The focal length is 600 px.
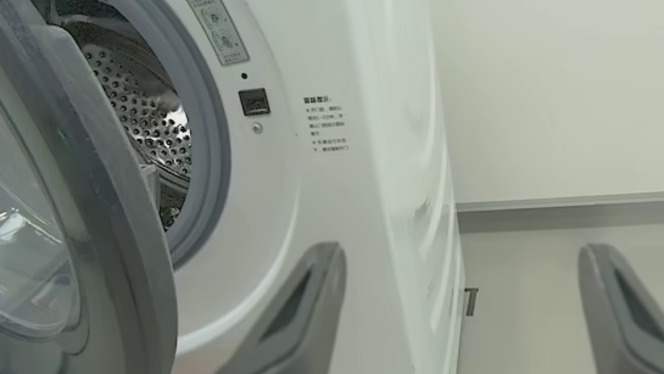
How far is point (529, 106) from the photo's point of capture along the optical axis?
43.81 inches

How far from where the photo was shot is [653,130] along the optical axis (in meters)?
1.062

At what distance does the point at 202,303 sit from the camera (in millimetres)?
626

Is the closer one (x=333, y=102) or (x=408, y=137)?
(x=333, y=102)

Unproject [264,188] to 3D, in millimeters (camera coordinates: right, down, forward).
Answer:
(-60, 2, 561)

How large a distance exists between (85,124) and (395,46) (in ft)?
1.217

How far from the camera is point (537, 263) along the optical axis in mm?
1133

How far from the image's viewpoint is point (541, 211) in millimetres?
1360

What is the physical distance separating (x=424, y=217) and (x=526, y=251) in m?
0.576

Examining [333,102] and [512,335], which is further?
[512,335]

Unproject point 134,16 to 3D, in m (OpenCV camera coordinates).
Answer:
(-0.153, -0.133, 0.520)

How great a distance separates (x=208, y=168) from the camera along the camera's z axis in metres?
0.566

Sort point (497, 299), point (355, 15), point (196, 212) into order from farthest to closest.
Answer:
point (497, 299) > point (196, 212) > point (355, 15)

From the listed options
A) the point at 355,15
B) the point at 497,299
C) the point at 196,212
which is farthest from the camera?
the point at 497,299

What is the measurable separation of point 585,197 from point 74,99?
103.5cm

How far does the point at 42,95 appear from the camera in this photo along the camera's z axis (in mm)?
332

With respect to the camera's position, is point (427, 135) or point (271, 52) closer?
point (271, 52)

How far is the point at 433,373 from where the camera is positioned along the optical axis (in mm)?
662

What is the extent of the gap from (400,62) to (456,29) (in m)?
0.489

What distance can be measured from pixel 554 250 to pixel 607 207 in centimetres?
22.3

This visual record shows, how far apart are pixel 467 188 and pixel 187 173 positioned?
73.7 centimetres

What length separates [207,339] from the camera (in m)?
0.615

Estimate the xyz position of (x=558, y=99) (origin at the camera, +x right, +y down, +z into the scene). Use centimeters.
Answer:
(42.1, -16.8, 109.2)
